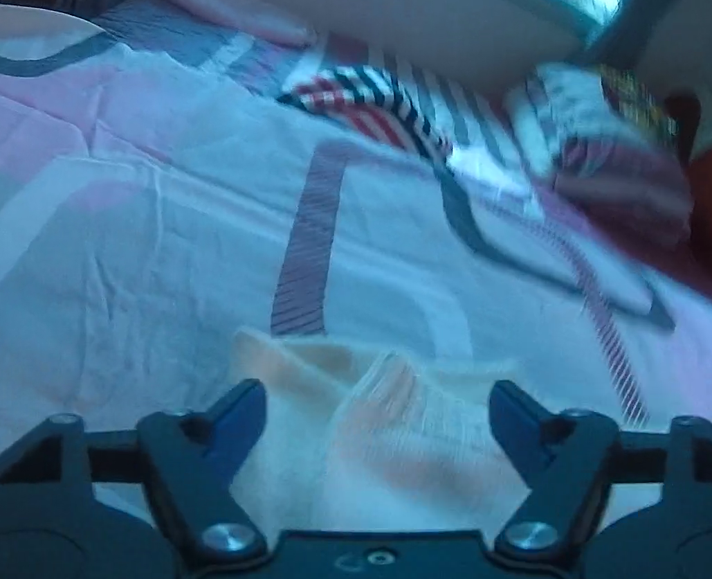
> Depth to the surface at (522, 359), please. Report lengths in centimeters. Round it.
29 cm
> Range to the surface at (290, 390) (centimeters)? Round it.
21 cm
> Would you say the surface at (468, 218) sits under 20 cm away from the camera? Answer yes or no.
No
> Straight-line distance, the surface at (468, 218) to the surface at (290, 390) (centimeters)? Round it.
24 cm
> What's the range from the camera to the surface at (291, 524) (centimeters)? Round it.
16 cm
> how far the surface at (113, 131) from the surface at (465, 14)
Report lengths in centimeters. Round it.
172 cm
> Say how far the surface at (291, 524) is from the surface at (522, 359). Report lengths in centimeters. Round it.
18 cm
